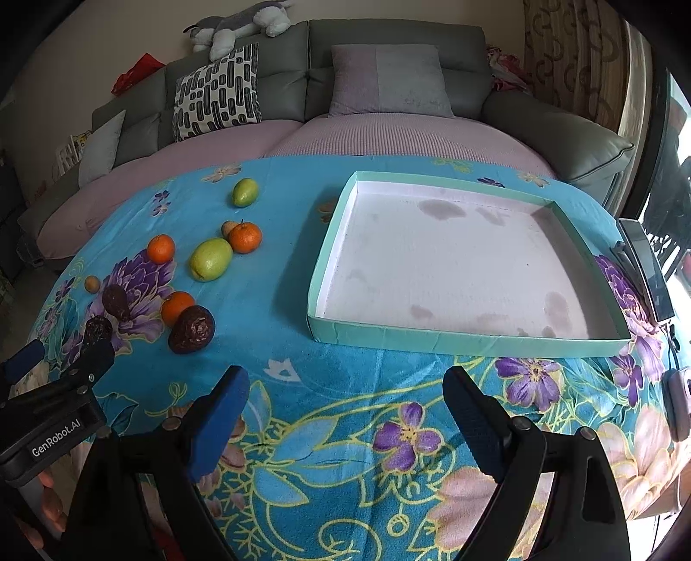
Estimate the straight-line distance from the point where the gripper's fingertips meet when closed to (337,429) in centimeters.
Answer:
4.5

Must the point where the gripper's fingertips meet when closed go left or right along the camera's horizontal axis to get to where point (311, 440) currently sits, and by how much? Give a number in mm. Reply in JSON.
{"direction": "left", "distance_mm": 21}

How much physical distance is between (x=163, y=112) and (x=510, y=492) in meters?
1.566

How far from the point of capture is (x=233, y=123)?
733 millimetres

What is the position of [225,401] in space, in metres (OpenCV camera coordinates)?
(-0.043, 0.038, 0.085)

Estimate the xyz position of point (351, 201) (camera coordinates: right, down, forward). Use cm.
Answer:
(0.9, -11.2, 29.8)

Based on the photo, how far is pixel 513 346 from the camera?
0.505ft

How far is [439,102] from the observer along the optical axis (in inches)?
24.54

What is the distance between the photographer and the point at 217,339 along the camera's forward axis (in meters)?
0.193

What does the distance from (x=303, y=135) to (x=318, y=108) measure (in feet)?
1.411

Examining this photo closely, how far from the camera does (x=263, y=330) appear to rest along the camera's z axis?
0.649ft

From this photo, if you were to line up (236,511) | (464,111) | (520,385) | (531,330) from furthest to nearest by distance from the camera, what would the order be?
(464,111) > (531,330) > (520,385) > (236,511)

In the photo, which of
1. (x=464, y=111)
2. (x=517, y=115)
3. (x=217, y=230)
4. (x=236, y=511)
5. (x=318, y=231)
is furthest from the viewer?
(x=464, y=111)

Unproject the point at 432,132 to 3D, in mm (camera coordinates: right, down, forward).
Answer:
(207, -383, 506)

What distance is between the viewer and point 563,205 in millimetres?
311

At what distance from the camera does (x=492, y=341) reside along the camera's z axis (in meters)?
0.153

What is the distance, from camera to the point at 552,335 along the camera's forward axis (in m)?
0.171

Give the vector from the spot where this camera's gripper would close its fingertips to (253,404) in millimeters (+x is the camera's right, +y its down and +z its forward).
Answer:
(-60, 34, 28)

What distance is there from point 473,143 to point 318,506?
66.8 cm

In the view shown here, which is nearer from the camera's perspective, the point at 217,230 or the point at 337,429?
the point at 337,429

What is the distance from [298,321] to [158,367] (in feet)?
0.416

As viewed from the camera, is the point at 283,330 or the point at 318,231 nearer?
the point at 283,330

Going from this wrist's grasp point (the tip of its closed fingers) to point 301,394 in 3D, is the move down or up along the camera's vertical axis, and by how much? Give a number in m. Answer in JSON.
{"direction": "down", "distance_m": 0.026}

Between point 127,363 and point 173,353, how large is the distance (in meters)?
0.058

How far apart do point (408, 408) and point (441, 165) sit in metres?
0.396

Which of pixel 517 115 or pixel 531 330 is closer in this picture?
pixel 531 330

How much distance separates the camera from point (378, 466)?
0.418 ft
